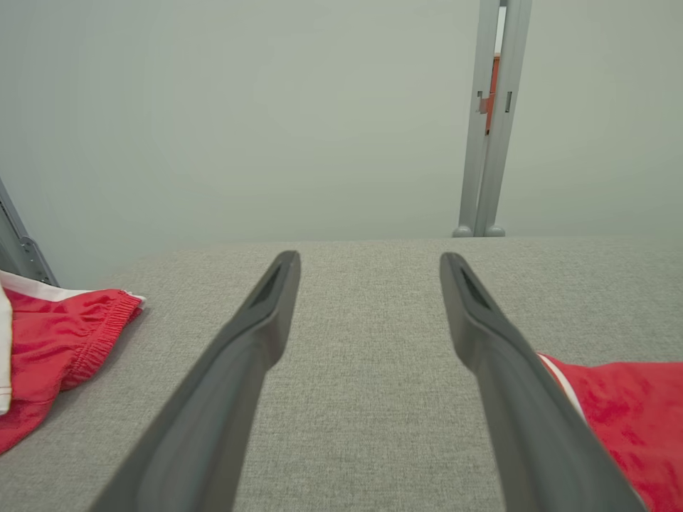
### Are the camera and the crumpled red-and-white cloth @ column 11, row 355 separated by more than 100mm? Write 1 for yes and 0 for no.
1

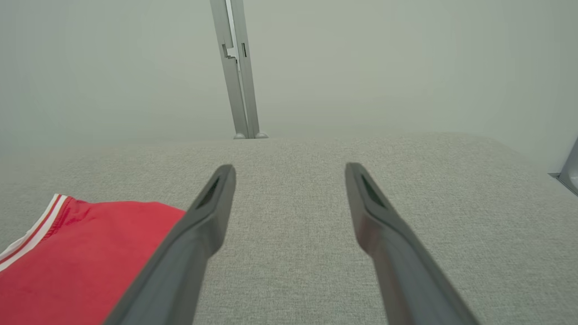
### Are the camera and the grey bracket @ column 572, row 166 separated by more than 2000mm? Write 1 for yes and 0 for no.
0

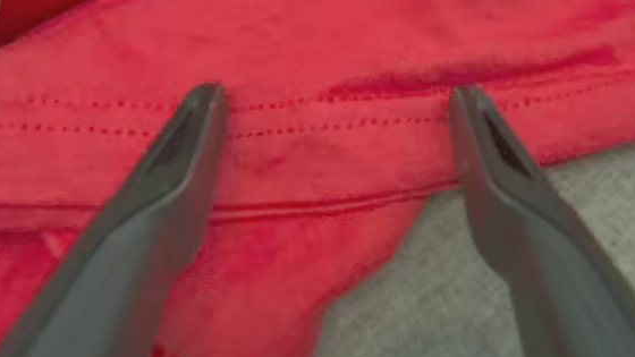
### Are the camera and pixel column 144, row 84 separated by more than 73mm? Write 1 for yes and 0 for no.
1

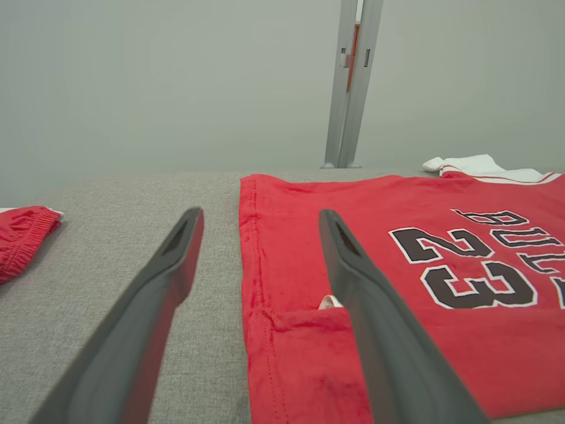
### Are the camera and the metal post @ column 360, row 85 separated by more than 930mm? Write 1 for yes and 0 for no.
0

